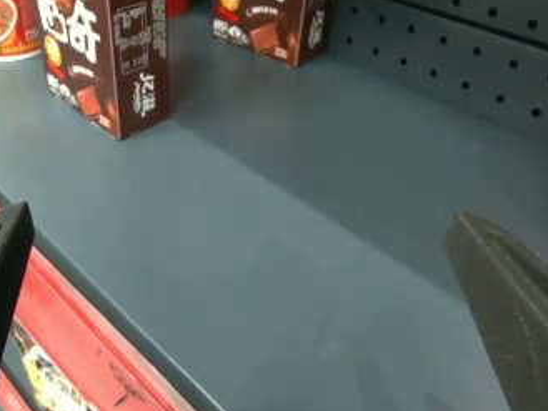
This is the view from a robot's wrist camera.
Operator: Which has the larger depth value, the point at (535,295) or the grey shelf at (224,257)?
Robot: The grey shelf at (224,257)
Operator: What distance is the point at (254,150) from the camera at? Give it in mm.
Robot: Roughly 368 millimetres
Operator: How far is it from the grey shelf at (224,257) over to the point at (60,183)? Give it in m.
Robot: Roughly 0.118 metres
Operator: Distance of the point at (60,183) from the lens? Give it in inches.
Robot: Roughly 12.8 inches
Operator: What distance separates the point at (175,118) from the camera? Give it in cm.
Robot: Roughly 39.0 centimetres
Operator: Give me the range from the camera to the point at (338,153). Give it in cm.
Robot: Roughly 37.1 centimetres
